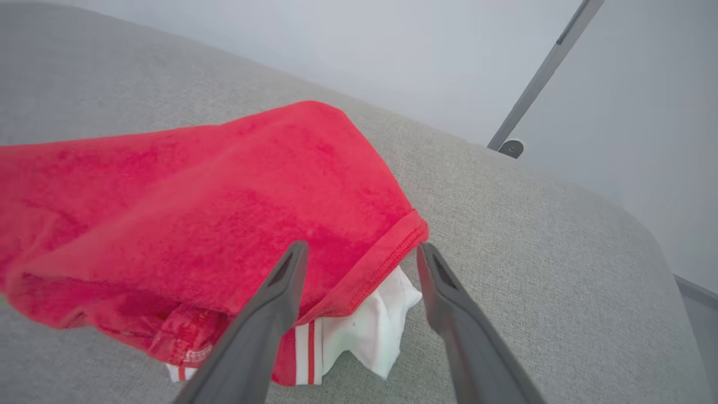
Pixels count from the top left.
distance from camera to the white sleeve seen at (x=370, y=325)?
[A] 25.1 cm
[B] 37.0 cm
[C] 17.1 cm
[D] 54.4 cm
C
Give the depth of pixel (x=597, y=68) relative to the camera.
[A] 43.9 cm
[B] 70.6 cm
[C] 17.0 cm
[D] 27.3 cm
A
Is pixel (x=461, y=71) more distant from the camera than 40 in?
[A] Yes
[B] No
B
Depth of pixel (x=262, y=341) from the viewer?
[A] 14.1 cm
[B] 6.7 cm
B
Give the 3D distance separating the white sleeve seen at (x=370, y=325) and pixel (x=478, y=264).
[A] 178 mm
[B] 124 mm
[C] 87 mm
B
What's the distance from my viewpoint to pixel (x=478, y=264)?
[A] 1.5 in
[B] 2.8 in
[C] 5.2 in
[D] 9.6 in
D
